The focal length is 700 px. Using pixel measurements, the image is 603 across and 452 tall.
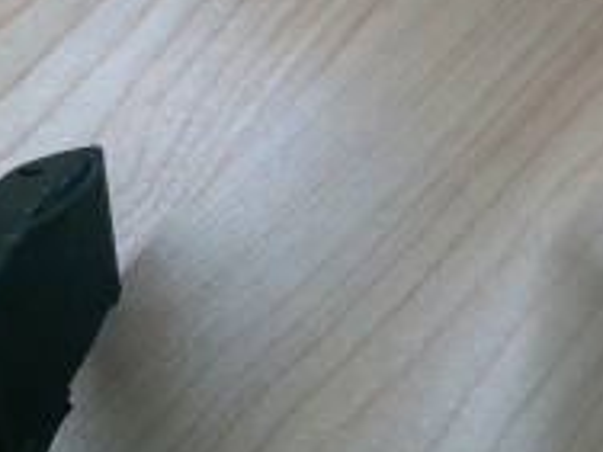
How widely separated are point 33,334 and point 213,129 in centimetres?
5.1

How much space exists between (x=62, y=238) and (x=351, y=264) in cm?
4.2

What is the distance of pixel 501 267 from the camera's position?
0.10 meters

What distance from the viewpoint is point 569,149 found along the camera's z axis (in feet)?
0.36

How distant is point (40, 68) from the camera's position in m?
0.12

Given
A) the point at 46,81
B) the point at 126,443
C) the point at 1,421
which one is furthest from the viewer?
the point at 46,81

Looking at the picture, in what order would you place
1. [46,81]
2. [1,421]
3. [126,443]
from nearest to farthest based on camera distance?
[1,421] → [126,443] → [46,81]

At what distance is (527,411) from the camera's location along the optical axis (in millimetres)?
94

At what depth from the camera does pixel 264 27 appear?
0.395 ft

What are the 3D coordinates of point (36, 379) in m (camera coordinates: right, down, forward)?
(-0.027, 0.015, 0.072)

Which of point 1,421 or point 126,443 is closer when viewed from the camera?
point 1,421

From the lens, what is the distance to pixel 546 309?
99mm

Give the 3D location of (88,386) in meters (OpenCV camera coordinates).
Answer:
(-0.029, 0.022, 0.097)

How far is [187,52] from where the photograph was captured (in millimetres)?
119

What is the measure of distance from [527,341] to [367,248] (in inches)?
1.04

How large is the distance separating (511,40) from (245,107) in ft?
0.16

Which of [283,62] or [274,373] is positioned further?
[283,62]

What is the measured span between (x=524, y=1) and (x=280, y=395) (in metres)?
0.08

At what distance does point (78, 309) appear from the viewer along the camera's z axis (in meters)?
0.08

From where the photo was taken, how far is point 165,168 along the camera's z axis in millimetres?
110

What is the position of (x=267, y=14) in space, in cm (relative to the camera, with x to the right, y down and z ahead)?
(-0.6, -3.7, 12.1)

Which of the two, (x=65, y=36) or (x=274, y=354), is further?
(x=65, y=36)

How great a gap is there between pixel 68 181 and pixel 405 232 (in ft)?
0.16
